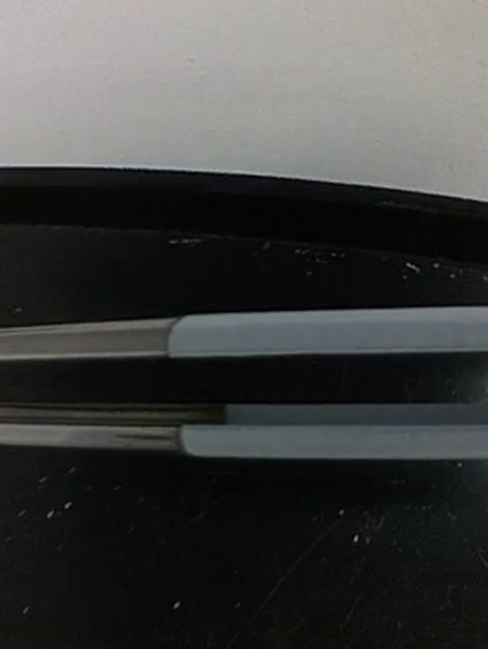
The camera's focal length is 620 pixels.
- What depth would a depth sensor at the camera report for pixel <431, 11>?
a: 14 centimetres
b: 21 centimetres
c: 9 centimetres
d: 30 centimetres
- b
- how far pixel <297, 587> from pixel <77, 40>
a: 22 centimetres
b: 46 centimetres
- a
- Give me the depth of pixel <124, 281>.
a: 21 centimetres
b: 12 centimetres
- a
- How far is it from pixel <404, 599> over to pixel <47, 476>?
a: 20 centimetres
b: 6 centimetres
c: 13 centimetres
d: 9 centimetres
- c
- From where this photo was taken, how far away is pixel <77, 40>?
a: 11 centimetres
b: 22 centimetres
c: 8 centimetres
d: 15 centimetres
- b
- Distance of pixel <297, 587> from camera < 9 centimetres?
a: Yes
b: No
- b
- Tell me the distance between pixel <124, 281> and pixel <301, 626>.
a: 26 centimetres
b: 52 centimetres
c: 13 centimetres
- c
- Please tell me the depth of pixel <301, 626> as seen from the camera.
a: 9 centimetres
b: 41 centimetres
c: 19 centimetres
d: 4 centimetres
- c
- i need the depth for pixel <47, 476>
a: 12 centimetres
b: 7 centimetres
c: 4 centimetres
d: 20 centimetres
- d
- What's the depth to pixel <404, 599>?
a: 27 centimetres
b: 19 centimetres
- b
